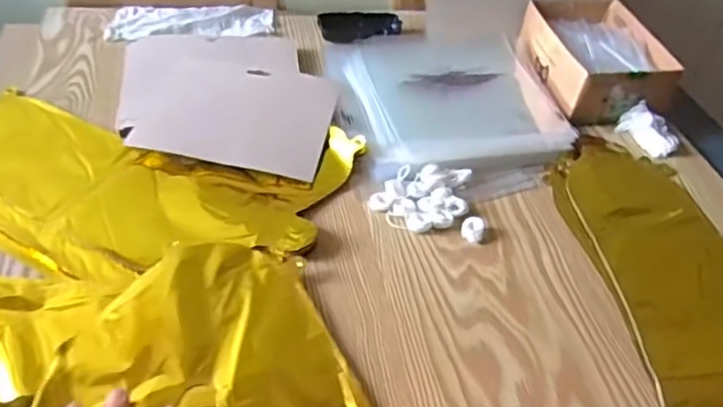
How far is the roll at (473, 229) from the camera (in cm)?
55.0
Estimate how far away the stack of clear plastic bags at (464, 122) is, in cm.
68.7
